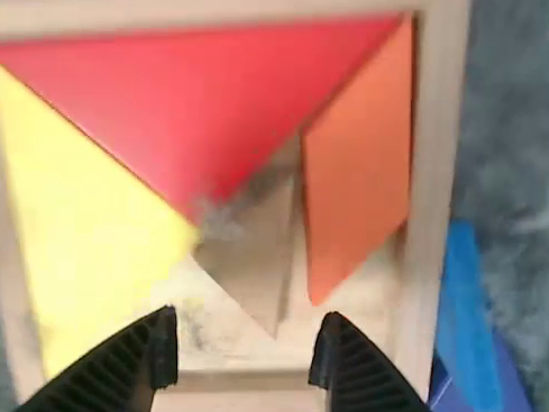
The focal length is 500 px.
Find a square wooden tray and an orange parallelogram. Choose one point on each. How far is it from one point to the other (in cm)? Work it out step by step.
Square wooden tray: at (447, 143), depth ≈ 12.5 cm
Orange parallelogram: at (357, 166), depth ≈ 12.8 cm
Gap across the image ≈ 2.2 cm
Depth gap = 12.8 - 12.5 = 0.3 cm
Distance = √(gap across the image² + depth gap²) = √(2.2² + 0.3²) = 2.2 cm
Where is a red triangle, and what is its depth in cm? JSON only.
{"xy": [193, 97], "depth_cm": 12.5}
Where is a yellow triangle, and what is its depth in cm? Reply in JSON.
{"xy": [81, 221], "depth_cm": 14.0}
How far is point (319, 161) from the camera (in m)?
0.13
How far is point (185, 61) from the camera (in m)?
0.12
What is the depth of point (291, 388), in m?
0.15
